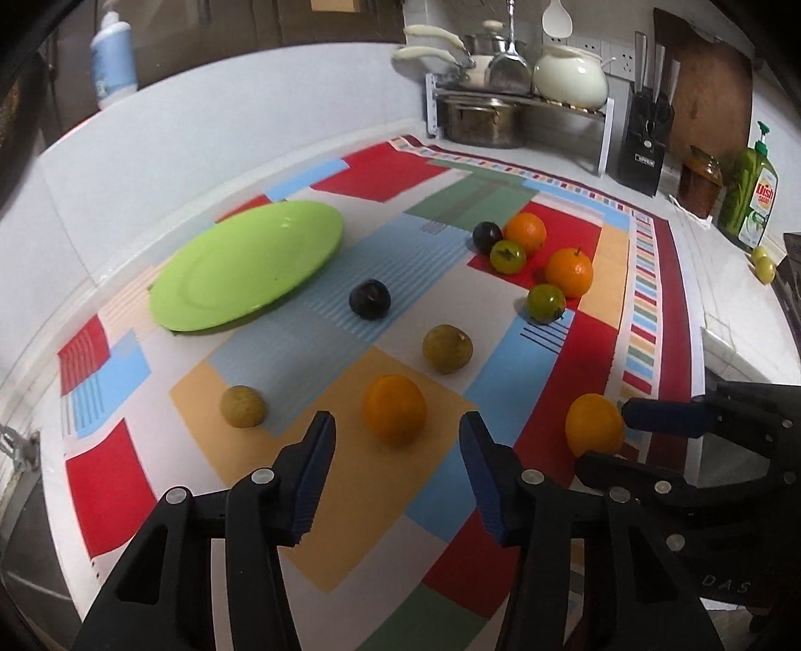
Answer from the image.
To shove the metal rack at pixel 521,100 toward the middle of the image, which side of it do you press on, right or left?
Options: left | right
right
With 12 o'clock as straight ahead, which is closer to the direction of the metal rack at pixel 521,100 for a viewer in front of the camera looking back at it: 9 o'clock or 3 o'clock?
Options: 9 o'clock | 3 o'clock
9 o'clock
